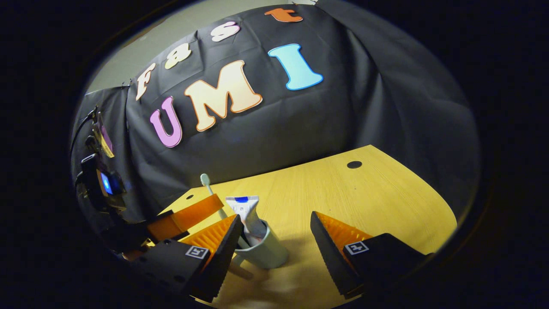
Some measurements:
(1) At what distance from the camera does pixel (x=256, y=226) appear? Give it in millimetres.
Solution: 165 mm
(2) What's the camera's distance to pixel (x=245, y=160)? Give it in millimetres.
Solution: 623 mm
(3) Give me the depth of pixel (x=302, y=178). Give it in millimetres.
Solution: 451 mm
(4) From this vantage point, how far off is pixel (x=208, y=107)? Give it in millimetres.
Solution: 551 mm
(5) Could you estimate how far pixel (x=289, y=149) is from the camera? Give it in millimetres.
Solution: 584 mm
